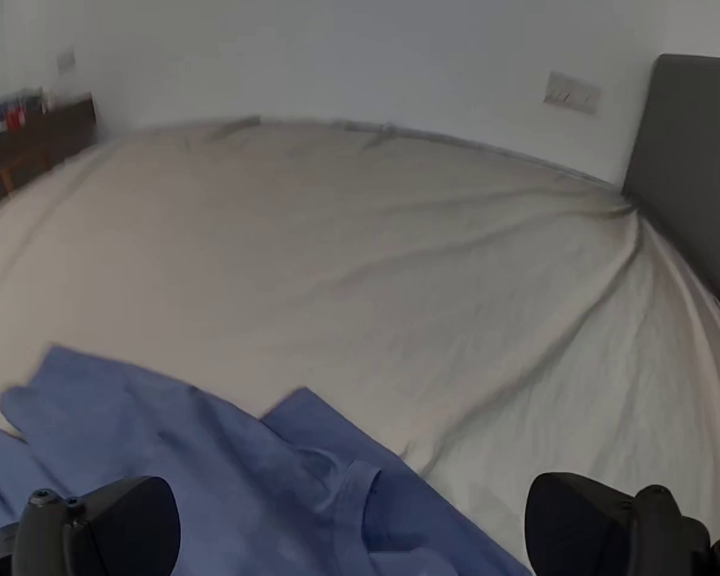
Q1. I need to know: is point (452,167) over 1400 mm from the camera? True or false?
A1. false

Q2. Estimate how far from the lens point (554,89) is. Roughly is fine.
A2. 821 mm

Q3. How far is point (554,89) to point (452,167)? Roughly is fine.
A3. 477 mm

Q4. So how far is point (176,179) from point (640,271)? Roughly is fine.
A4. 962 mm

Q5. Estimate the real-world distance between point (490,331) and point (417,214). Roughly is fine.
A5. 275 mm

Q6. If I'm looking through this camera, how far away is point (176,179)? Roughly is fine.
A6. 675 mm

Q7. Compare point (640,271) with point (515,126): which one is closer to the camera?
A7. point (640,271)

Q8. distance from camera to point (417,214)? Roughly is fine.
A8. 560 mm

